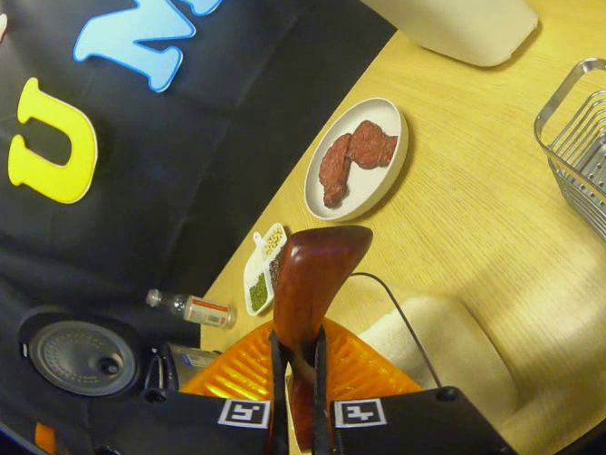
Q: Is it pixel 398,242 or pixel 168,289 that's farther from the camera?
A: pixel 168,289
Q: Is it pixel 206,210 or pixel 371,375 that's farther from the camera?
A: pixel 206,210
Q: Is it pixel 374,70 or pixel 206,118 that's farther from the camera?
A: pixel 206,118
